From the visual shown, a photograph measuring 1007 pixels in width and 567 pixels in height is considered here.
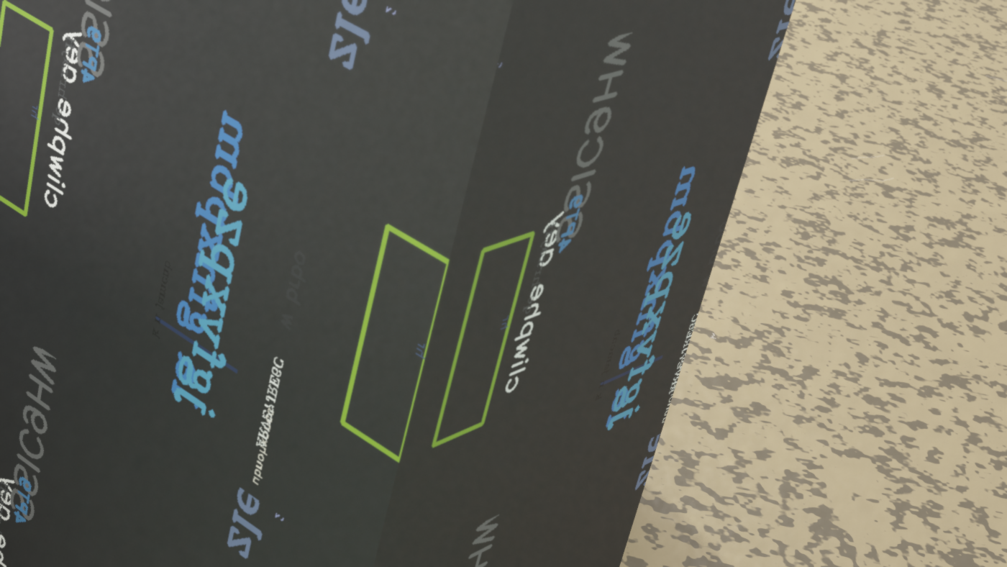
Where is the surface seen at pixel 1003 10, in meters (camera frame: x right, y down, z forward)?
(0.205, -0.112, 0.850)

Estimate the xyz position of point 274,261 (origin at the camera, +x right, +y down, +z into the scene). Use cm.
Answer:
(-2.7, -0.3, 24.1)

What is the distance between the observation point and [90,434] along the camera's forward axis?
26.9 cm

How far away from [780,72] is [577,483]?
45.9 cm

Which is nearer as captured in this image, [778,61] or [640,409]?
[640,409]

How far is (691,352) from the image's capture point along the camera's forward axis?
51.2 centimetres

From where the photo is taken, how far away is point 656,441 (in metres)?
0.290

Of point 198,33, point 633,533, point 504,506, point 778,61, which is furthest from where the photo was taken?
point 778,61

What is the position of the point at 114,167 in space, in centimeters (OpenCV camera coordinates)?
(-4.8, -1.4, 25.5)

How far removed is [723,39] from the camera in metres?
0.251

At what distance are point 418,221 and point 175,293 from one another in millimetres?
42

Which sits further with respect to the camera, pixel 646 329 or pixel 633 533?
pixel 633 533

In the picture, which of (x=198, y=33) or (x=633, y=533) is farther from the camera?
(x=633, y=533)

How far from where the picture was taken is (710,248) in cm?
27.5

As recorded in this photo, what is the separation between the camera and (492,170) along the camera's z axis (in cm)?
22.3

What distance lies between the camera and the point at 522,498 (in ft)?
0.870

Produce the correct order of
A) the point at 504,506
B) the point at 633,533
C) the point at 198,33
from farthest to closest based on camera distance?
the point at 633,533 → the point at 504,506 → the point at 198,33

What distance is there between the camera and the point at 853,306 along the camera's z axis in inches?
21.98

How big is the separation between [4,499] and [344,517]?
0.064 meters

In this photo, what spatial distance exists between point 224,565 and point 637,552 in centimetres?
18.0

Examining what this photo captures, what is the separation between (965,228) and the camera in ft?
2.058

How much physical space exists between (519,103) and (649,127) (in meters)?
0.030

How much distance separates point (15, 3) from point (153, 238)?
35 millimetres
